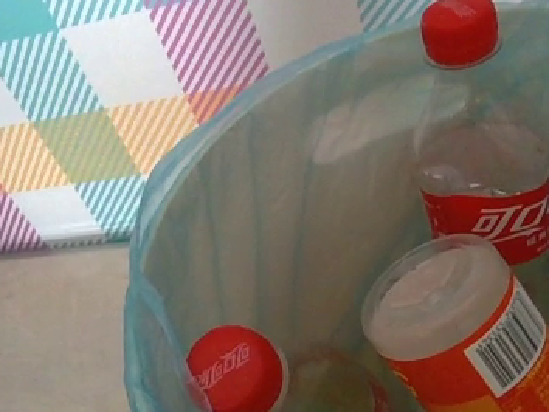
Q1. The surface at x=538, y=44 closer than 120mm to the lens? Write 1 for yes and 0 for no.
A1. 0

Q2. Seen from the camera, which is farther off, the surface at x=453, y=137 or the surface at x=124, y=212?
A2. Measured from the camera, the farther of the surface at x=453, y=137 and the surface at x=124, y=212 is the surface at x=124, y=212.

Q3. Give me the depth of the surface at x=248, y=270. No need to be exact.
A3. In this image, the depth of the surface at x=248, y=270 is roughly 280mm.

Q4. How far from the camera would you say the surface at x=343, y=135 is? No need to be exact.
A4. Relative to the camera, the surface at x=343, y=135 sits at a depth of 290mm.

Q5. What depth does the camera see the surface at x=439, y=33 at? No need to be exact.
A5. From the lens, the surface at x=439, y=33 is about 243mm away.

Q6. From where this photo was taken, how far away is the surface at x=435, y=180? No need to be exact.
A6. Looking through the camera, the surface at x=435, y=180 is about 292mm away.

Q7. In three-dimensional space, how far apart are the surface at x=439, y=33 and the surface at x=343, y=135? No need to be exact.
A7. The surface at x=343, y=135 lies at a distance from the surface at x=439, y=33 of about 68mm.

